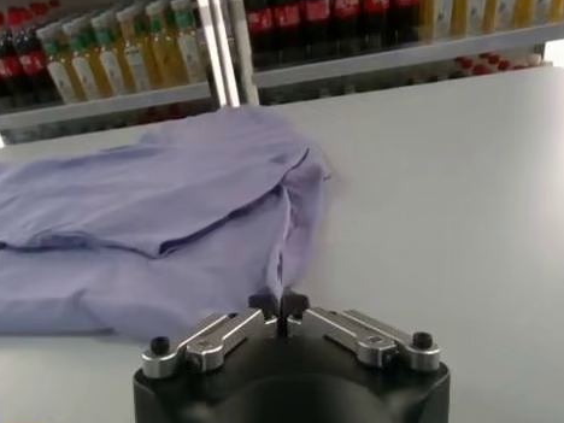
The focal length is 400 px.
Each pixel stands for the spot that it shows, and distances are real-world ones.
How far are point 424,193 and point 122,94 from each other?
966 mm

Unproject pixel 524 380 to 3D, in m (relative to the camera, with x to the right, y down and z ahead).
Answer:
(0.114, 0.079, 0.189)

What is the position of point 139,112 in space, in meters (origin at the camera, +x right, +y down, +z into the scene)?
(-0.446, -0.308, 1.232)

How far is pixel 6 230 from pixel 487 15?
3.526 feet

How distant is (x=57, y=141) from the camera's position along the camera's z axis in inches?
22.75

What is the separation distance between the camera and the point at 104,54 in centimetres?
101.7

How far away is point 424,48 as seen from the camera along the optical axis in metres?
0.991

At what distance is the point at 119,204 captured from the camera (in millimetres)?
357

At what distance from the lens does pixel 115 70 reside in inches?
40.82

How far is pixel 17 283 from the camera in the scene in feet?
0.966

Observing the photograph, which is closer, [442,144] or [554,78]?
[442,144]

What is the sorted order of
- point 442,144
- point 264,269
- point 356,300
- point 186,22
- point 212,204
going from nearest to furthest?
point 356,300, point 264,269, point 212,204, point 442,144, point 186,22

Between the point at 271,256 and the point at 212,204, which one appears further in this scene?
the point at 212,204

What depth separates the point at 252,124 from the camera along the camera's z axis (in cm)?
50.0

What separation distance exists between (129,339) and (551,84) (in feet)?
1.726

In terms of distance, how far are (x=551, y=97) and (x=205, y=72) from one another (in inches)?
31.53

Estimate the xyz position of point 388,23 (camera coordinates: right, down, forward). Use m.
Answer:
(0.261, -0.462, 0.993)

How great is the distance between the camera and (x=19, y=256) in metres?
0.330

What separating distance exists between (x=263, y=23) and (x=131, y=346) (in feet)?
2.987

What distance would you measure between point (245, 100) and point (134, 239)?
2.583 feet

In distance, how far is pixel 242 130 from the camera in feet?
1.612

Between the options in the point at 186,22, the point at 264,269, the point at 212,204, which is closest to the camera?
the point at 264,269

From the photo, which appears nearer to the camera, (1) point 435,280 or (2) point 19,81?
(1) point 435,280
